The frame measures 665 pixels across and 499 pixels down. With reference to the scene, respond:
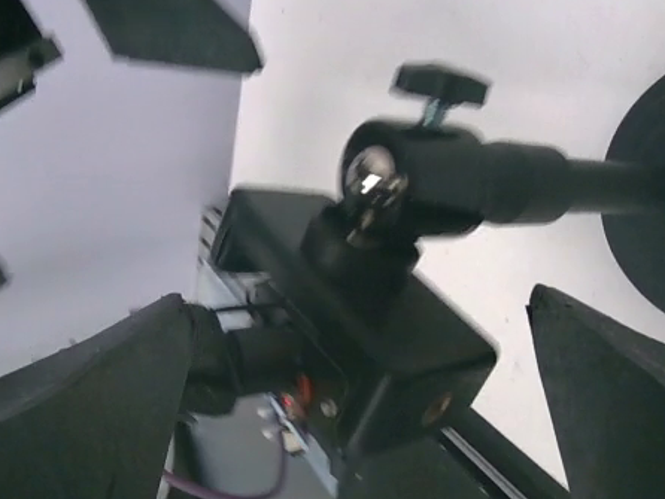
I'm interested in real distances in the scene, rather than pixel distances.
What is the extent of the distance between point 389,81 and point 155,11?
0.260 meters

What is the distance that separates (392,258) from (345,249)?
0.012m

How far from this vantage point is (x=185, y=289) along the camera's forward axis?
810 millimetres

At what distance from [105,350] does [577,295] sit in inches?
9.39

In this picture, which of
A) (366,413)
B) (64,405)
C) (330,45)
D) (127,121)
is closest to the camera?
(64,405)

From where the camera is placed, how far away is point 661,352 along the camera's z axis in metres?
0.097

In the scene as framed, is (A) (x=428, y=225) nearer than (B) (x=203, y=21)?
Yes

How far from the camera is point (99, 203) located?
696 millimetres

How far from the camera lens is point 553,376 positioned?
0.432ft

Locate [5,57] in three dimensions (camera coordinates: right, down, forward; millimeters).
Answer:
(-110, -65, 199)

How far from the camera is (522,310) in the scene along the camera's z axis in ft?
1.025

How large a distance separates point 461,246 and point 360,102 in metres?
0.161

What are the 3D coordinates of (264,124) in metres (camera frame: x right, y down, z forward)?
(-0.071, -0.133, 0.618)

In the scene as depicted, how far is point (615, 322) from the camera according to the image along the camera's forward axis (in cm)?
11.3

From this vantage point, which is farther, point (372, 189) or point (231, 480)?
point (231, 480)

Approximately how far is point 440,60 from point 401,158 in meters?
0.275

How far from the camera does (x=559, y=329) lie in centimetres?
12.7

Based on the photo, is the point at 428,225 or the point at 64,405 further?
the point at 428,225

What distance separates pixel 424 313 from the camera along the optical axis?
0.414 ft

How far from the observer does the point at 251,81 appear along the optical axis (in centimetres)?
65.1

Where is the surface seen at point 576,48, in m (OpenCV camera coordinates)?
(0.121, -0.100, 0.277)

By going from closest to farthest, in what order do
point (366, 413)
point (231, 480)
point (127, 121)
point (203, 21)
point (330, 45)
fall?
point (366, 413)
point (203, 21)
point (330, 45)
point (127, 121)
point (231, 480)

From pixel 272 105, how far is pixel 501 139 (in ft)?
1.079
